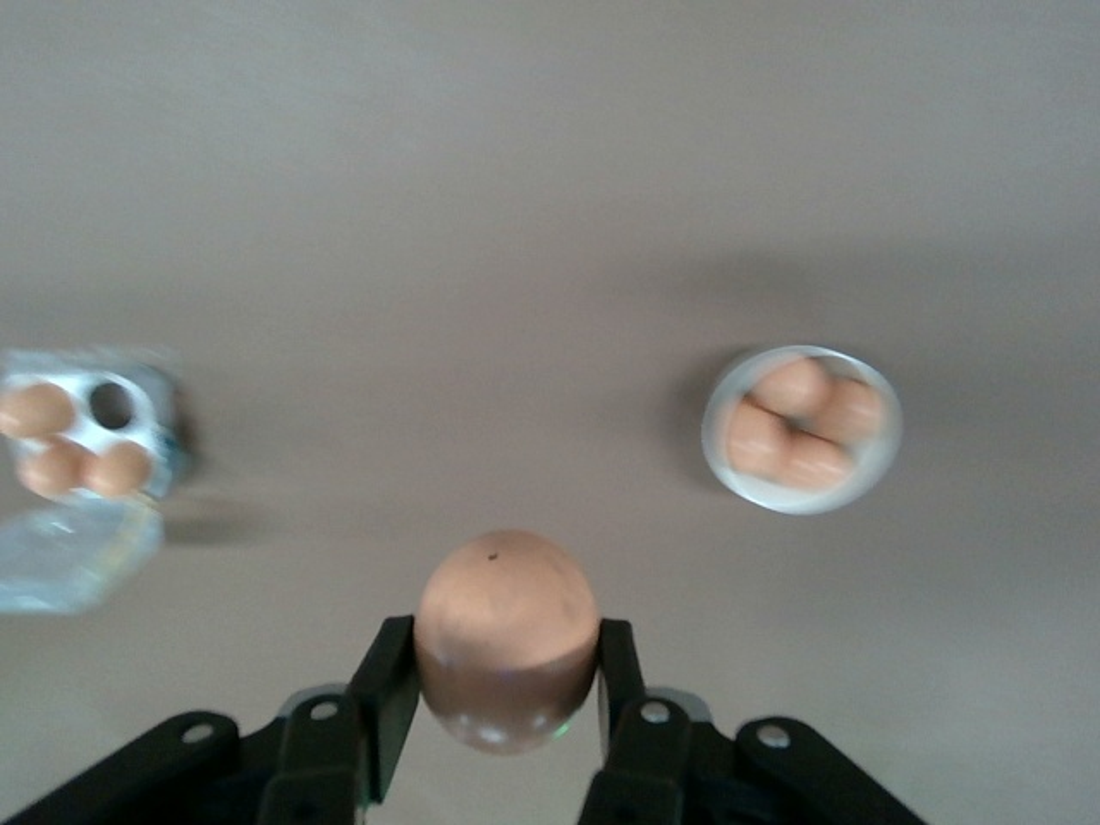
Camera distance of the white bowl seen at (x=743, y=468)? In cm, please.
The distance from the camera to the white bowl seen at (x=743, y=468) is 46.6 centimetres.

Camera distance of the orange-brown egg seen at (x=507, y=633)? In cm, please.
The distance from the camera to the orange-brown egg seen at (x=507, y=633) is 13.8 centimetres.

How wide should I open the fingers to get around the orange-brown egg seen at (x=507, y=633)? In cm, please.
The true width of the orange-brown egg seen at (x=507, y=633) is 4.0 centimetres.

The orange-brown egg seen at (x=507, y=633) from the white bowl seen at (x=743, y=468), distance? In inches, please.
The distance separating the orange-brown egg seen at (x=507, y=633) and the white bowl seen at (x=743, y=468) is roughly 14.1 inches.

